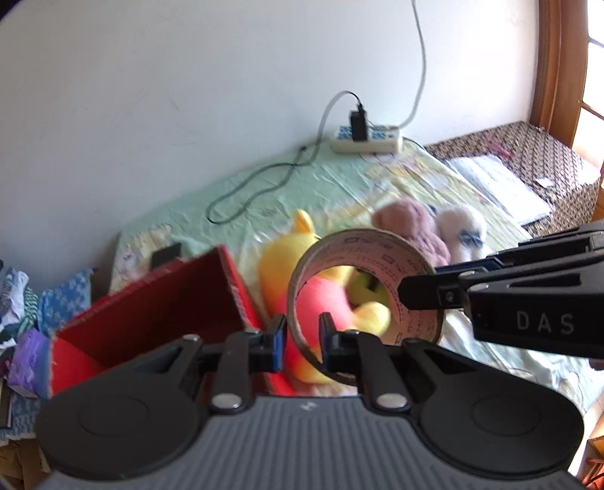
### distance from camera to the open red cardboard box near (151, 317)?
Somewhere near 12.9 inches.

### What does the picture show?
A black gripper holds a roll of tape above a cloth-covered surface with an open red box, stuffed toys and a plugged-in power strip.

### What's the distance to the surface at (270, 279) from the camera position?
I'd say 12.4 inches.

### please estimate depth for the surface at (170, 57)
It's about 16.6 inches away.

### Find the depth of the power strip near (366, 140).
I'd estimate 23.8 inches.

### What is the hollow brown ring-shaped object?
A roll of tape

